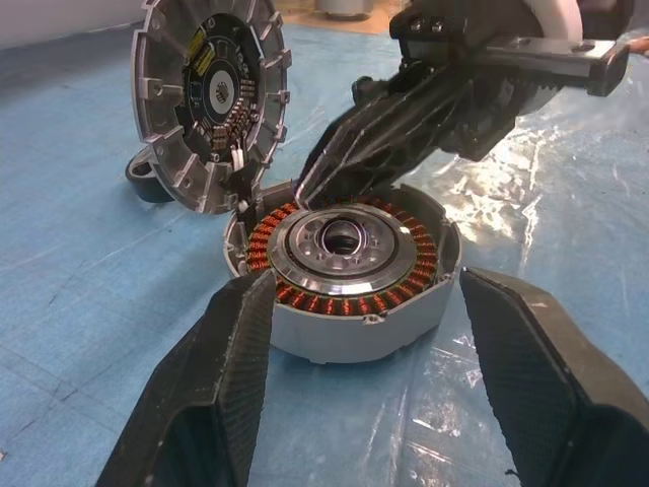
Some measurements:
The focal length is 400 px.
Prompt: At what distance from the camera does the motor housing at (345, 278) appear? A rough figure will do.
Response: 14 centimeters from the camera.

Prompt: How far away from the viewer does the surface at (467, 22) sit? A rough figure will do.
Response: Approximately 13 centimeters.

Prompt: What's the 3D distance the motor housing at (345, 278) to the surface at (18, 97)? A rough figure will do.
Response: It's about 38 centimeters.

